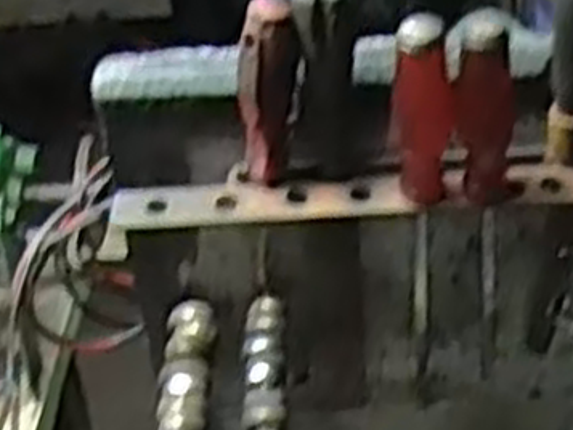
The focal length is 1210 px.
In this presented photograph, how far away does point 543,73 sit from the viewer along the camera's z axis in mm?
564

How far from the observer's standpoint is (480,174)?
557 mm

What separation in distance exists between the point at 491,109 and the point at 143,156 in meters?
0.175

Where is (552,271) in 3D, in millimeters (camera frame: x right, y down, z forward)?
(139, 30, 632)

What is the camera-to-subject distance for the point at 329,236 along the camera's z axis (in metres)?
0.614

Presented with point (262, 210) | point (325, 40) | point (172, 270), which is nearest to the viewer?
point (325, 40)

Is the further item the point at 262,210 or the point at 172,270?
the point at 172,270

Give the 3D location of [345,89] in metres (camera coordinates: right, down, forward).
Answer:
(0.027, -0.058, 0.559)

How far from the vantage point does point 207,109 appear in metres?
0.589

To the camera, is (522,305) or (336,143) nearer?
(336,143)

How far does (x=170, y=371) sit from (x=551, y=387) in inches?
8.95

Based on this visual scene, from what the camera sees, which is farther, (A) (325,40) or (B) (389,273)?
(B) (389,273)

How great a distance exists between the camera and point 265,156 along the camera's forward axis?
0.574 meters

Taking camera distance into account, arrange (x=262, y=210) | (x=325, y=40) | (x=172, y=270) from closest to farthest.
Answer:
1. (x=325, y=40)
2. (x=262, y=210)
3. (x=172, y=270)

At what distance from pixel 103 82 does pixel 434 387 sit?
0.865 feet

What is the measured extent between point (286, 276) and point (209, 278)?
0.138 ft

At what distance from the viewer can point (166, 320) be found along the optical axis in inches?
25.85

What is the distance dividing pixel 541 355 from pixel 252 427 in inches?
7.27

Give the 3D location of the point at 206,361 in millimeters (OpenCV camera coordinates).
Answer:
(-42, 77, 635)

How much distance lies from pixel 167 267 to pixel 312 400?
12.9 cm

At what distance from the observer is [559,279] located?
633mm

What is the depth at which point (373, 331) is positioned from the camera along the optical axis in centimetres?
66.9

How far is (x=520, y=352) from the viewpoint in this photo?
26.68 inches
